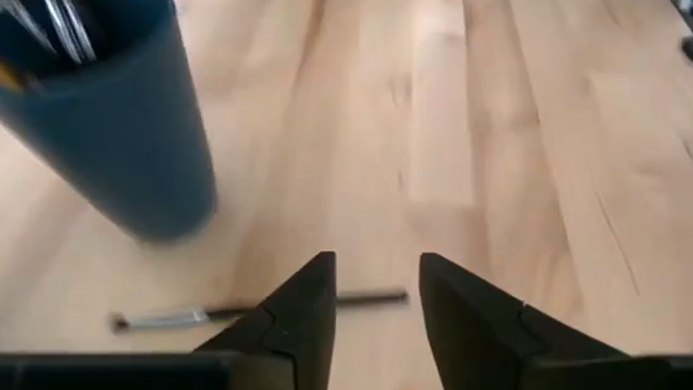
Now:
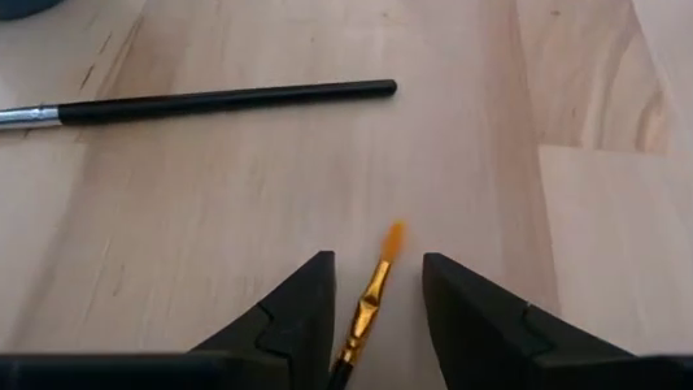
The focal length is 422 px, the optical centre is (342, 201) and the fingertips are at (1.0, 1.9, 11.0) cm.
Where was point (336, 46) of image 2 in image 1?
[368, 260]
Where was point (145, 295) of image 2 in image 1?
out of view
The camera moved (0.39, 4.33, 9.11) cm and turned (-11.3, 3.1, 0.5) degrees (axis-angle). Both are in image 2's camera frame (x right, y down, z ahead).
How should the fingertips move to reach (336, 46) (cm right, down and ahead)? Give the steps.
Same point in image 1: (368, 260)
Lens distortion: small
Without the rotation = (368, 260) rotated by (11.3, -3.1, -0.5) degrees = (345, 176)
Shift in y = 176 − 46 = 130 px
Pixels from centre = 176 − 201 = -25 px
Depth = (focal length × move down − pixels from centre × move ahead) / shift = (422 × 4.33 − (-25) × 9.11) / 130 = (1827.26 − (-227.75)) / 130 = 2055.01 / 130 = 15.8 cm
Right of the camera = (x − centre x) × depth / focal length = (336 − 342) × 15.8 / 422 = -0.2 cm
Down from the camera = (y − centre y) × depth / focal length = (46 − 201) × 15.8 / 422 = -5.8 cm
From the fingertips = (right, down, depth) − fingertips = (-0.2, -5.8, 15.8) − (1.0, 1.9, 11.0) = (-1.2, -7.7, 4.8) cm
Between the fingers? no
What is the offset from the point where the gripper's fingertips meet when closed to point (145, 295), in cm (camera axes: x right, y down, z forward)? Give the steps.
Same point in image 1: out of view, so can't triangulate
Depth by eye ≈ 11.0 cm
Right of the camera = (x − centre x) × depth / focal length = (145 − 342) × 11.0 / 422 = -5.1 cm
Down from the camera = (y − centre y) × depth / focal length = (295 − 201) × 11.0 / 422 = 2.5 cm
From the fingertips = (right, down, depth) − fingertips = (-5.1, 2.5, 11.0) − (1.0, 1.9, 11.0) = (-6.1, 0.6, 0.0) cm
Between the fingers? no
